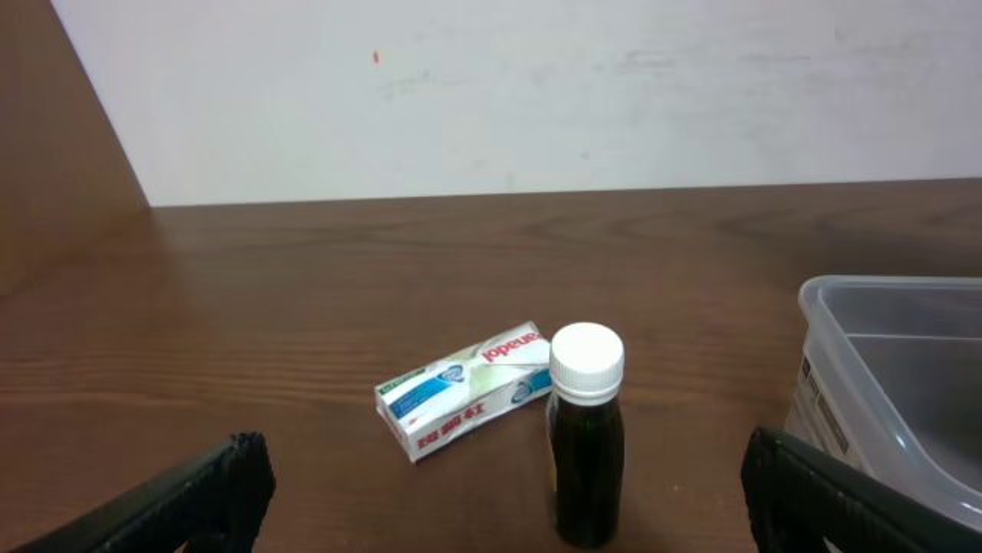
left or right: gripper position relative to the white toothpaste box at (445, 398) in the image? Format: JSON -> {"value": "right"}
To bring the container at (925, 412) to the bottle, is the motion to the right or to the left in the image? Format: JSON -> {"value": "left"}
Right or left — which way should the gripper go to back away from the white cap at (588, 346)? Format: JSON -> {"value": "left"}
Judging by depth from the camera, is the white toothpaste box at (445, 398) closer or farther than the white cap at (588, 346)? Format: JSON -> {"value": "farther"}
